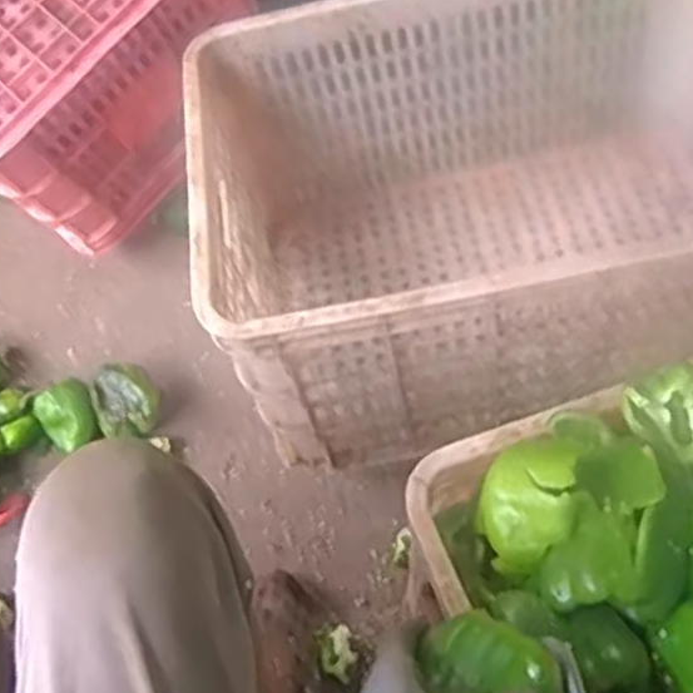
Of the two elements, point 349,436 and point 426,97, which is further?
point 426,97

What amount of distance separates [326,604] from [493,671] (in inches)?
16.93

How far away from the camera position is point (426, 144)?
1.02m

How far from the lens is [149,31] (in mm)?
871

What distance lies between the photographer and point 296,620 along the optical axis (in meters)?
0.90

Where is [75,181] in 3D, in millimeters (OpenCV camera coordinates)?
(-298, -183, 958)

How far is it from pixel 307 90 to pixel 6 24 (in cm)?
31.2

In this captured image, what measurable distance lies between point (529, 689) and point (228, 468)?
56.3cm

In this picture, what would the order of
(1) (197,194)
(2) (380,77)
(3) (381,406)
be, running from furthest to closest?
(2) (380,77) → (3) (381,406) → (1) (197,194)

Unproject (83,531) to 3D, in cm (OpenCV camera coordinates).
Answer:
(-12.8, 8.8, 44.8)

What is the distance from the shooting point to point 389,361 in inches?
29.42

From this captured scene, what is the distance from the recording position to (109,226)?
107.2 centimetres

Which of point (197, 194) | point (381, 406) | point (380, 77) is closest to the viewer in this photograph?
point (197, 194)

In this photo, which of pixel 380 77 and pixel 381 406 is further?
pixel 380 77

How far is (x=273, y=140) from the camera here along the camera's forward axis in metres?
0.98

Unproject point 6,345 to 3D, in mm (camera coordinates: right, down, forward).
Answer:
(-419, -4, 1100)

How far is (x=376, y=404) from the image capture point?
0.83 meters

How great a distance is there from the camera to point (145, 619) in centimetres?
43.3

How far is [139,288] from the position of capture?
112.5cm

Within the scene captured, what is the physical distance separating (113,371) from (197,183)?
33.6 cm

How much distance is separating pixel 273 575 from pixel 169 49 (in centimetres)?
55.2

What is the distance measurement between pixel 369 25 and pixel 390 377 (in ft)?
1.22
